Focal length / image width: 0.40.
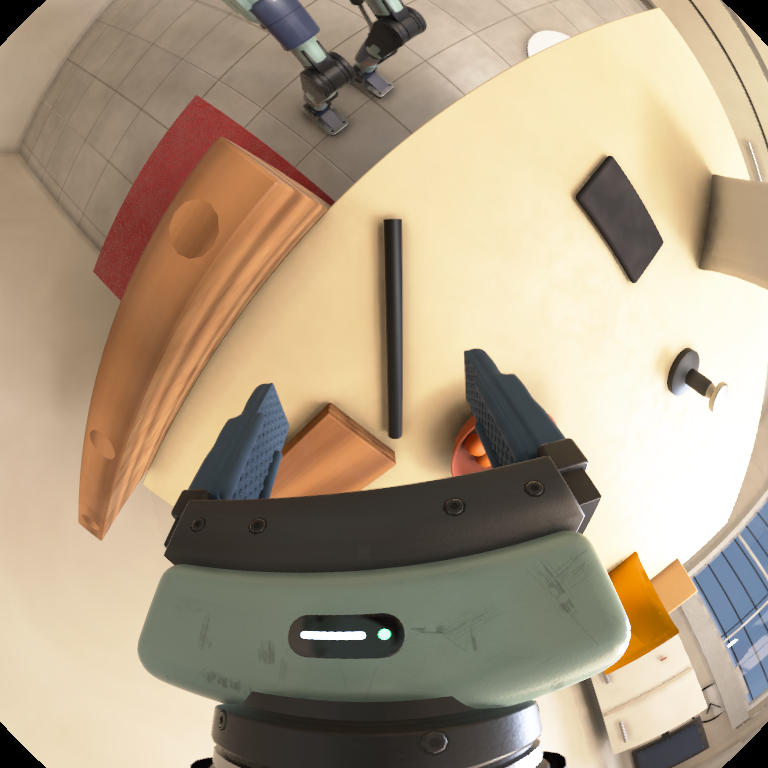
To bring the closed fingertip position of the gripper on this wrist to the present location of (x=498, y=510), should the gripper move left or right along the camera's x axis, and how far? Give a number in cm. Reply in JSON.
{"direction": "right", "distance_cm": 2.9}

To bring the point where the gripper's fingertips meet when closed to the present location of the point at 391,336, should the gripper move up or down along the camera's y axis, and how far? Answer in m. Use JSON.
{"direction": "up", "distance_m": 0.046}

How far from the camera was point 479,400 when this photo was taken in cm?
12.9

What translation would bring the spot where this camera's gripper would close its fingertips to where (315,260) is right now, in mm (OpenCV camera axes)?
(-54, -113, 102)

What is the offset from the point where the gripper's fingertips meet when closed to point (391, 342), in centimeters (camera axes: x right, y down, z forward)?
(1.3, -4.1, 12.6)

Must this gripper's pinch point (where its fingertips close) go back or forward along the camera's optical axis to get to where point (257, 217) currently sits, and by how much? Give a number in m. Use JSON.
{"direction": "back", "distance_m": 0.038}

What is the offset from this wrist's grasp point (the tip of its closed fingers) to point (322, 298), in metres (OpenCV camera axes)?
(-0.050, -0.082, 0.119)

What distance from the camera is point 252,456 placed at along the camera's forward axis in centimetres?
11.4

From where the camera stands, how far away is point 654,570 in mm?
807

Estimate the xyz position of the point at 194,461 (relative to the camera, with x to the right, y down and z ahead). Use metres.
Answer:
(-0.260, 0.106, 0.359)

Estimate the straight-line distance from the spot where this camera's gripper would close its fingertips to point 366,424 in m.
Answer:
0.190

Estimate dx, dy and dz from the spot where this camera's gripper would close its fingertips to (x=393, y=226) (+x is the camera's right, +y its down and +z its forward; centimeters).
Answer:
(1.4, -13.2, 7.7)

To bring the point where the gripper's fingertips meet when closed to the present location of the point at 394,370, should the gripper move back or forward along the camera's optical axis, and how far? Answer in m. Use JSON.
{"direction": "forward", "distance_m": 0.138}

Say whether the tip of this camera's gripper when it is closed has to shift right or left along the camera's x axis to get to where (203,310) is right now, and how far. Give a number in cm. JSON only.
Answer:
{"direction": "left", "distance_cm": 9.6}

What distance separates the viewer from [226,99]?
0.623 metres

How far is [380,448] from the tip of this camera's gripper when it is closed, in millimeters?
195

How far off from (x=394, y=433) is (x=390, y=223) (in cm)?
20.8

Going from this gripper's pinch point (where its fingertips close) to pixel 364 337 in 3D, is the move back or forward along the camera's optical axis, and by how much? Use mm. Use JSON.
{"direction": "forward", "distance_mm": 138}
